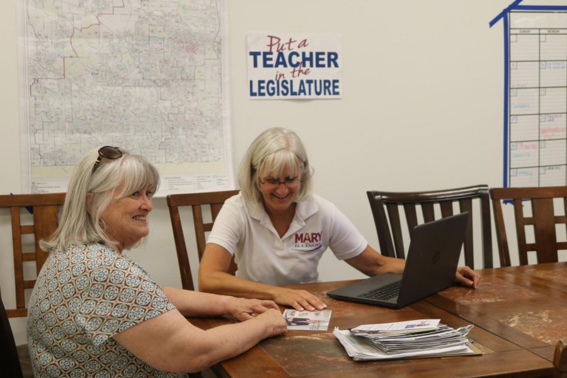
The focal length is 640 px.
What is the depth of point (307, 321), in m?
1.731
